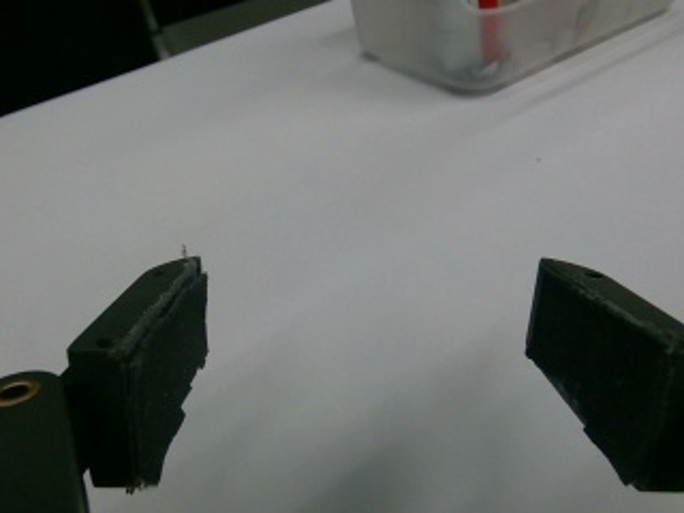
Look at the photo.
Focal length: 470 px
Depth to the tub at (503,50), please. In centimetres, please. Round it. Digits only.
27
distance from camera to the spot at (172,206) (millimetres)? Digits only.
240
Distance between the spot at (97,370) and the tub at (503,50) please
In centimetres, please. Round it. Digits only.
27
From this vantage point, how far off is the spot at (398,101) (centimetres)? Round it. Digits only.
29
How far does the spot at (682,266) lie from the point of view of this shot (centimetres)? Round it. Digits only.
17
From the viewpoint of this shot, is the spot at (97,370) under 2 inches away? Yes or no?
No
